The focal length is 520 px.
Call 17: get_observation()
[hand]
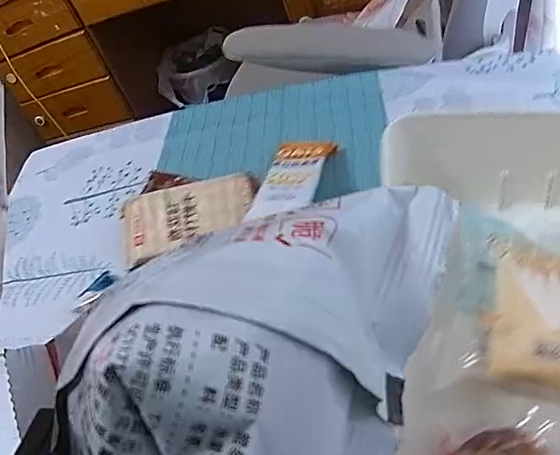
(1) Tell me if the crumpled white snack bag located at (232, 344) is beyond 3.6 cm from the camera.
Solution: Yes.
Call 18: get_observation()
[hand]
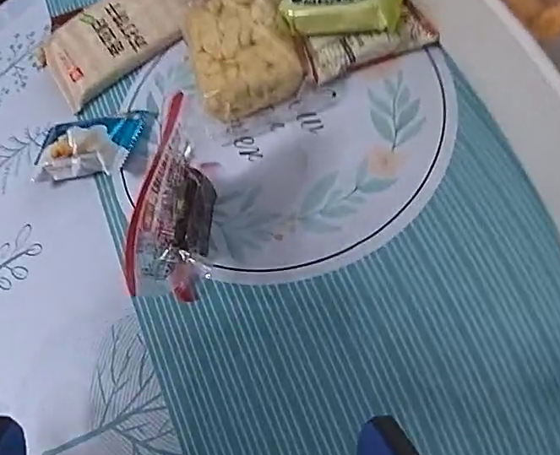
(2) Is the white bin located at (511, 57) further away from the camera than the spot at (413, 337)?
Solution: No.
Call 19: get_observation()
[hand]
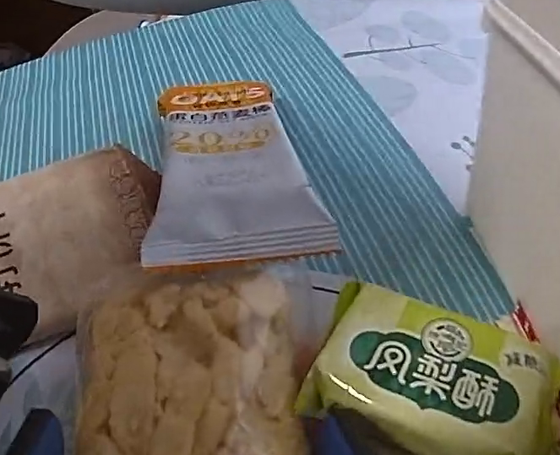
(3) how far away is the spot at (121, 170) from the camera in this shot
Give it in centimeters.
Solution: About 17.4 cm.
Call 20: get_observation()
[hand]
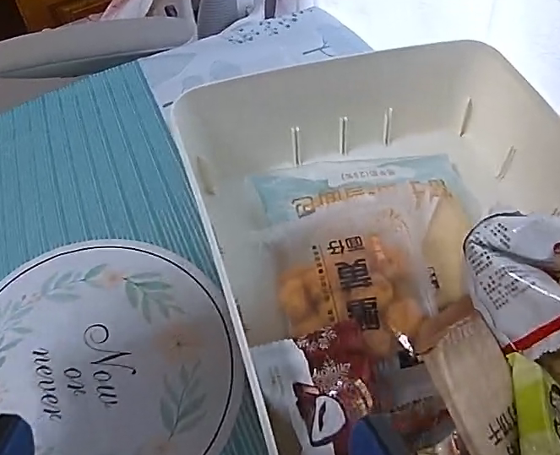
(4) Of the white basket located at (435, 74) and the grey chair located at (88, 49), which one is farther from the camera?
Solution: The grey chair sits farther back.
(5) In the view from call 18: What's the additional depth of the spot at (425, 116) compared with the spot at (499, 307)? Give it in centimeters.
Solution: 4.6 cm behind.
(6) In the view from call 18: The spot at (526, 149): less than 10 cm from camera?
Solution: No.
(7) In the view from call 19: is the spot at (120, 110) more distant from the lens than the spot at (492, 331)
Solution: Yes.
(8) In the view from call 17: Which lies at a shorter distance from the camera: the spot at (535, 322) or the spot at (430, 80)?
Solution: It's the spot at (535, 322).
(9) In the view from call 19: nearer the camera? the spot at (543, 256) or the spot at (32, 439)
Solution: Pretty sure it's the spot at (32, 439).
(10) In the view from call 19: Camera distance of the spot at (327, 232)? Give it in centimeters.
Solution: About 13.9 cm.
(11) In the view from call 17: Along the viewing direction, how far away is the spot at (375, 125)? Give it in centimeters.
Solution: Depth: 47.2 cm.
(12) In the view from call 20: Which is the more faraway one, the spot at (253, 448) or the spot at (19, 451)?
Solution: The spot at (253, 448) is further away.
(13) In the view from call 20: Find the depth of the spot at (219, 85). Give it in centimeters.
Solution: Close to 32.3 cm.
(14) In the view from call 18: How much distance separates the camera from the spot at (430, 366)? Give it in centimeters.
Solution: About 21.9 cm.
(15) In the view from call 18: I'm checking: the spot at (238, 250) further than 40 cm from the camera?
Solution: No.
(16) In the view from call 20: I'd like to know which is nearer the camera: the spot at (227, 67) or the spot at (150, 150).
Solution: The spot at (150, 150) is closer.
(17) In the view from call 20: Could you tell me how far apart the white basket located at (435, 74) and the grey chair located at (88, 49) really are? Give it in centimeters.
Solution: The distance is about 33.5 cm.
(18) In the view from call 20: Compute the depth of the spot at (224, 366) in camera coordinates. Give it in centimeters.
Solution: The depth is 30.0 cm.
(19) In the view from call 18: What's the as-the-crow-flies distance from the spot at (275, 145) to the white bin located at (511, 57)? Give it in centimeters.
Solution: Best guess: 13.8 cm.
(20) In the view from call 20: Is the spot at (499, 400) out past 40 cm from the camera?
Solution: No.
